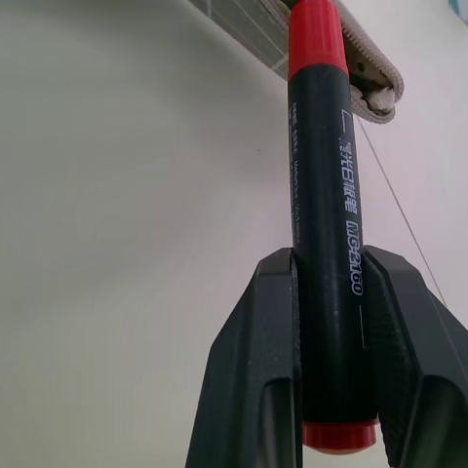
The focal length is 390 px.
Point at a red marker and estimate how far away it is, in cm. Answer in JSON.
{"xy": [328, 235], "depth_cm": 8.8}
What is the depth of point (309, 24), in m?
0.110
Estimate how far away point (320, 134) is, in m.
0.097
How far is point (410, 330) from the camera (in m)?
0.062
